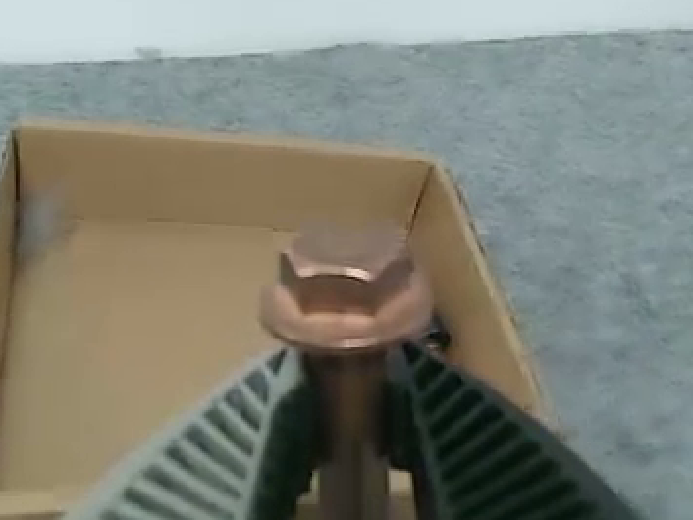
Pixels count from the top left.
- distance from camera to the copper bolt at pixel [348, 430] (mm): 120
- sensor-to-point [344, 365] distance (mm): 115
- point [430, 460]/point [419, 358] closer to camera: point [430, 460]
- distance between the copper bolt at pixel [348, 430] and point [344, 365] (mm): 11
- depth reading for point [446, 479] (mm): 101
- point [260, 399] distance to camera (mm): 115
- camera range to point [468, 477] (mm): 99
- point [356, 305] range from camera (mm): 110
